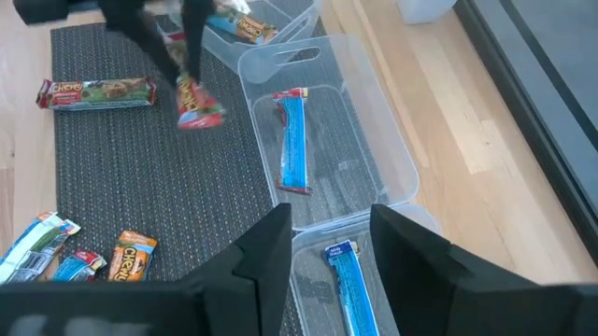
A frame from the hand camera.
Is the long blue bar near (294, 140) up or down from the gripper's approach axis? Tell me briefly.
Go down.
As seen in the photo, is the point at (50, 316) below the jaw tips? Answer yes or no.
Yes.
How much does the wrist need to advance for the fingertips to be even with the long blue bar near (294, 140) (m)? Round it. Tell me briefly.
0.24 m forward.
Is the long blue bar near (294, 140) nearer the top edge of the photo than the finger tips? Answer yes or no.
Yes.
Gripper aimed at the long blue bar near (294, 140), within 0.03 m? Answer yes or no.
No.
